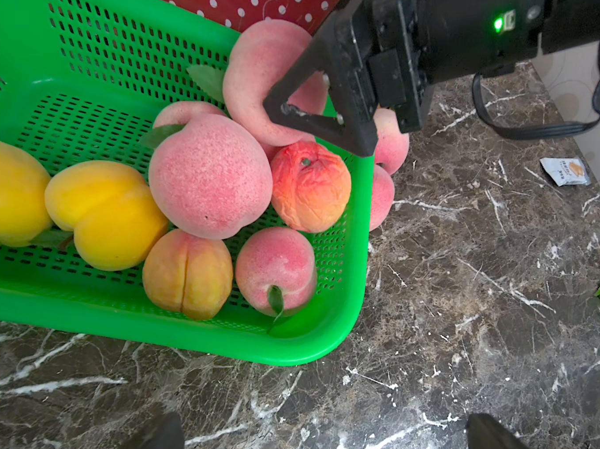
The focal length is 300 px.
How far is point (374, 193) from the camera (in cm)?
30.4
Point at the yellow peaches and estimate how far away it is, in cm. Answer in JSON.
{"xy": [108, 211], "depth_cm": 21.7}
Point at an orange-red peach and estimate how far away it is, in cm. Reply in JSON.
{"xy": [311, 189], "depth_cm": 23.9}
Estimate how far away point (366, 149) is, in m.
0.178
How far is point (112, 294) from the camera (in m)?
0.265
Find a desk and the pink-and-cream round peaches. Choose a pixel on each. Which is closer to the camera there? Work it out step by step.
Desk: pixel (452, 270), depth ~ 39.8 cm
Pink-and-cream round peaches: pixel (209, 180), depth ~ 18.8 cm
Compare the depths: 18.8 < 39.8
Closer: pink-and-cream round peaches
